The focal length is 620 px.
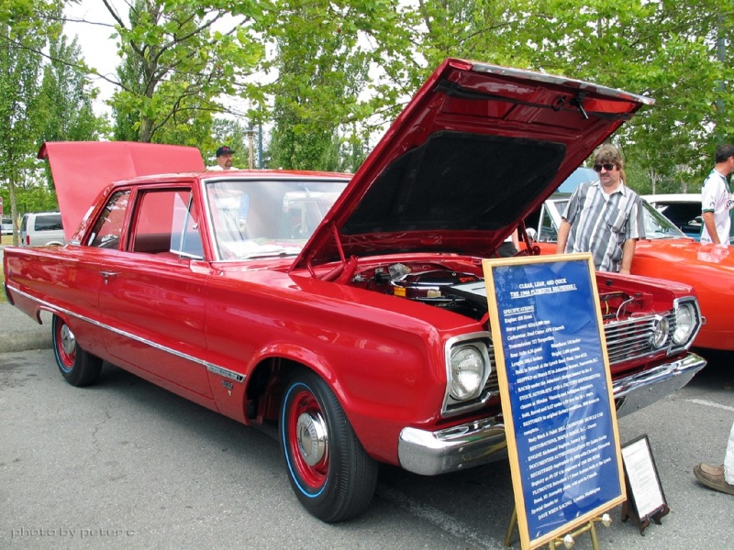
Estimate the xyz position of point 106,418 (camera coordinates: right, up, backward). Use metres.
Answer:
(-1.78, -0.98, -4.27)

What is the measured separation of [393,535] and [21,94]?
17.0m

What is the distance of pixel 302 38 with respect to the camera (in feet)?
32.3

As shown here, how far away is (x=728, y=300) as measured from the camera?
4383 millimetres

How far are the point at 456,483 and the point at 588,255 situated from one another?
139 cm

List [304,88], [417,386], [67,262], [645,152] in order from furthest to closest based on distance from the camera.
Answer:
[645,152], [304,88], [67,262], [417,386]

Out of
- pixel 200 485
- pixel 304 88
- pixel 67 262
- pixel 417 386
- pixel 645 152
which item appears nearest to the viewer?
pixel 417 386

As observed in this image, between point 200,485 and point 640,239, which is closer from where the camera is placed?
point 200,485

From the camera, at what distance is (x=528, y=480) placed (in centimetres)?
220

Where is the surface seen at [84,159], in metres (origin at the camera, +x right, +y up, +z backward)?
(-3.47, 1.43, -7.68)

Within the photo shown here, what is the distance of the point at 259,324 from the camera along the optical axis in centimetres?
292

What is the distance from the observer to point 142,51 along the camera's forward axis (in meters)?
8.08

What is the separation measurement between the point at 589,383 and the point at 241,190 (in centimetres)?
220

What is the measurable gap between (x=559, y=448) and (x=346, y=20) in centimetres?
814

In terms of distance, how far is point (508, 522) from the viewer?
279 cm

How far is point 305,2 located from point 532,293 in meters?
7.98

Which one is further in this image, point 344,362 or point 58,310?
point 58,310

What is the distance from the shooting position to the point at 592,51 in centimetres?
1150

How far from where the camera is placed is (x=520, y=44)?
12.4 metres

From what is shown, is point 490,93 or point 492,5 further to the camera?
point 492,5

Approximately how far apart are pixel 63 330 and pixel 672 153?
44.9 feet

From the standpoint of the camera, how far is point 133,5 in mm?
9023

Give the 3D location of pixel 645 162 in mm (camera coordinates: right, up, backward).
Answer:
(6736, 2719, -15086)
